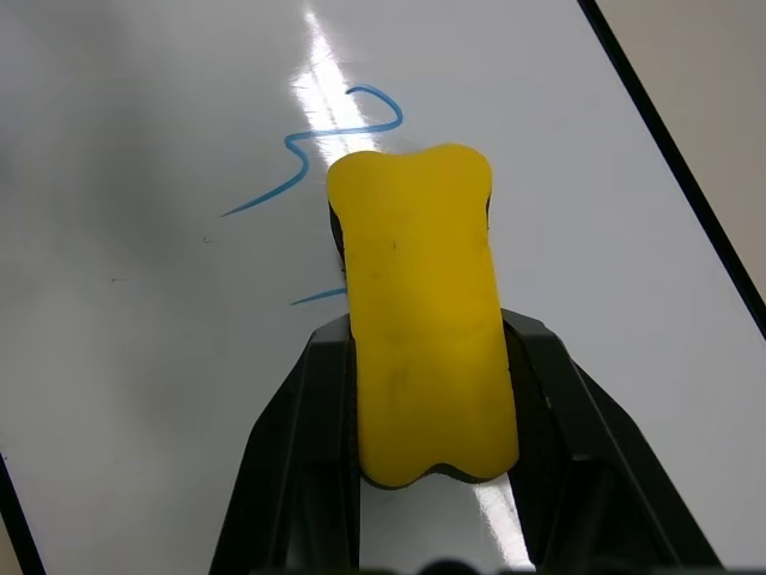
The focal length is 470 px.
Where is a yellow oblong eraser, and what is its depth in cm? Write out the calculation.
Position in the image: (435, 394)
Edges: (350, 323), (499, 308)
Size in pixels = √((499 − 350)² + (323 − 308)²) = 150 px
Physical size ≈ 2.6 cm
Depth = focal length × physical size ÷ size in pixels = 470 × 2.6 ÷ 150 = 8.1 cm
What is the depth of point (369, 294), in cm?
8.4
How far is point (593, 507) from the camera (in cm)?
6.3
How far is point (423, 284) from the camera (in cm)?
8.5
